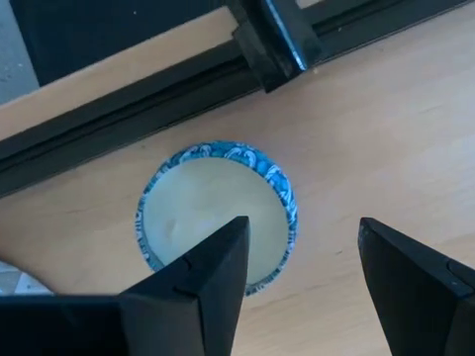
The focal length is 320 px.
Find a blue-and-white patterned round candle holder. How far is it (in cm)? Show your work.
Pixel: (221, 182)
Edges: (143, 192), (296, 233)
Apparent size = √((296 − 143)² + (233 − 192)²) = 158 px
True size ≈ 5.9 cm
Depth = focal length × true size / apparent size = 320 × 5.9 / 158 = 11.9 cm
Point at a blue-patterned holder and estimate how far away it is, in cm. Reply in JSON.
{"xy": [236, 151], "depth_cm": 11.8}
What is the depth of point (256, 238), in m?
0.12
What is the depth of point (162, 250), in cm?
12.6
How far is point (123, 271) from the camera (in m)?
0.16
